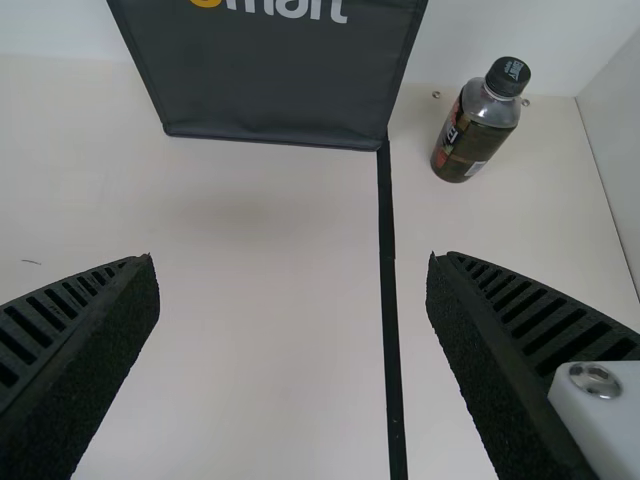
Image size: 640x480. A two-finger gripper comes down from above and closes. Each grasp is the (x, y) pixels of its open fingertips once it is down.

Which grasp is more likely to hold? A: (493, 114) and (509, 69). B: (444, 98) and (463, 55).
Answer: A

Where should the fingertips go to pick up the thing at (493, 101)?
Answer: [[468, 74], [522, 114]]

